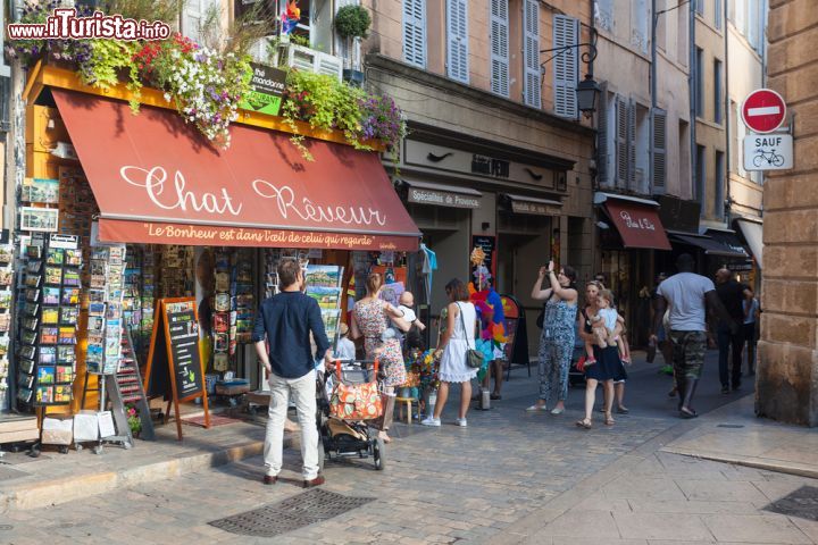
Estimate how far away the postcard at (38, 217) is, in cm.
812.5
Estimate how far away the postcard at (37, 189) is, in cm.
821.9
